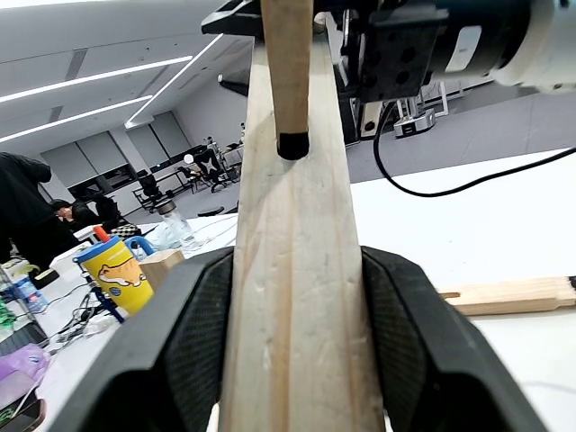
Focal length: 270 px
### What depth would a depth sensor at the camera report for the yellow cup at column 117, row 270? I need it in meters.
approximately 0.551 m

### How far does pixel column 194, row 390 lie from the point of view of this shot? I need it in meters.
approximately 0.060 m

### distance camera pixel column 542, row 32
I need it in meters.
approximately 0.159 m

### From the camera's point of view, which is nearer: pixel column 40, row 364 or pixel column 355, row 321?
pixel column 355, row 321

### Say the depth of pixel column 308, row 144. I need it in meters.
approximately 0.099 m

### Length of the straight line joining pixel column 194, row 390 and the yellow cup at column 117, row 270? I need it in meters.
approximately 0.594 m

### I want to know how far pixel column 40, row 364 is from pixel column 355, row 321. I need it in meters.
approximately 0.854 m

